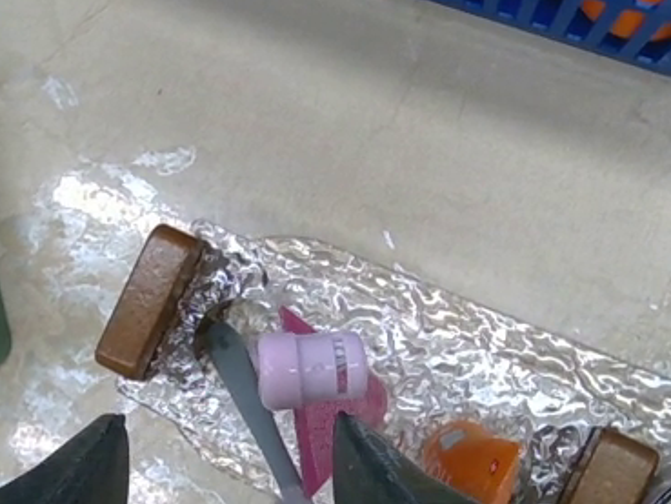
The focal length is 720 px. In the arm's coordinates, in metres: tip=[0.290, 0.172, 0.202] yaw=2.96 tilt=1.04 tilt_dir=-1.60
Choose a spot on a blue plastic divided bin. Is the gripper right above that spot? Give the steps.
Blue plastic divided bin: pixel (622, 0)
Spot straight below the gripper: (336, 440)
Error right in the image ≈ 0.115 m
Error up in the image ≈ 0.157 m
Image right, in the arm's axes = (cos(yaw), sin(yaw)) = (cos(2.96), sin(2.96)) = (-0.984, 0.181)
Image up, in the arm's axes = (-sin(yaw), cos(yaw)) = (-0.181, -0.984)
Move = error right × image right + error up × image up = 0.115 × (-0.984, 0.181) + 0.157 × (-0.181, -0.984) = (-0.142, -0.134) m
Target = tip + move = (0.290, 0.172) + (-0.142, -0.134) = (0.148, 0.038) m
Distance to move = √((-0.142)² + (-0.134)²) = 0.195 m
Lined up (within 0.02 m)? 0.195 ≥ 0.02, so no
